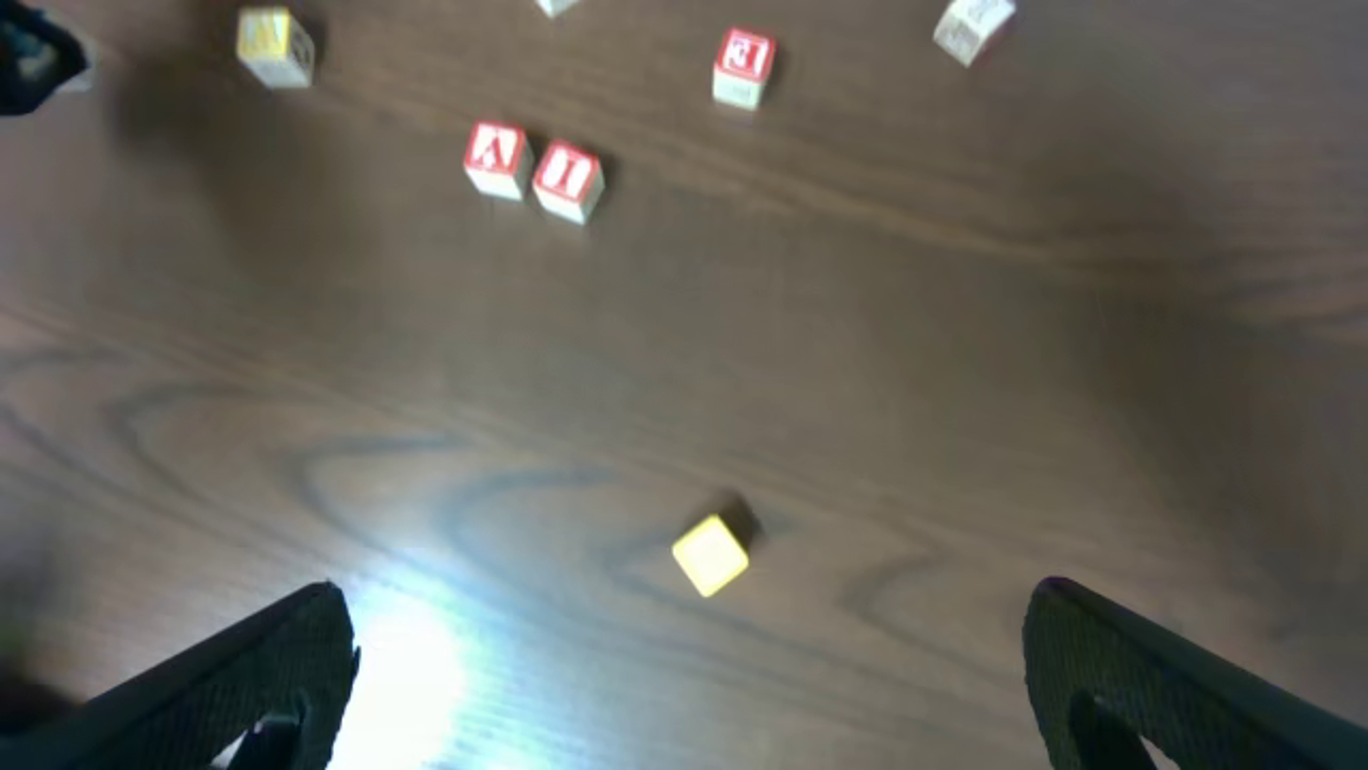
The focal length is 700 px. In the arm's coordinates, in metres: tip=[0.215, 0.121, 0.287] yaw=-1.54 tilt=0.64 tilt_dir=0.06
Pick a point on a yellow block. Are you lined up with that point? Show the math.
Yellow block: pixel (710, 555)
Spot straight below the gripper: (689, 559)
Error right in the image: about 0.011 m
Error up in the image: about 0.003 m
Image right, in the arm's axes = (cos(yaw), sin(yaw)) = (cos(-1.54), sin(-1.54)) = (0.031, -1.000)
Image up, in the arm's axes = (-sin(yaw), cos(yaw)) = (1.000, 0.031)
Move = error right * image right + error up * image up = 0.011 * (0.031, -1.000) + 0.003 * (1.000, 0.031) = (0.003, -0.011) m
Goal = tip + move = (0.215, 0.121) + (0.003, -0.011) = (0.218, 0.110) m
Distance to move = sqrt(0.003^2 + (-0.011)^2) = 0.011 m
Lined up (within 0.02 m)? 0.011 < 0.02, so yes
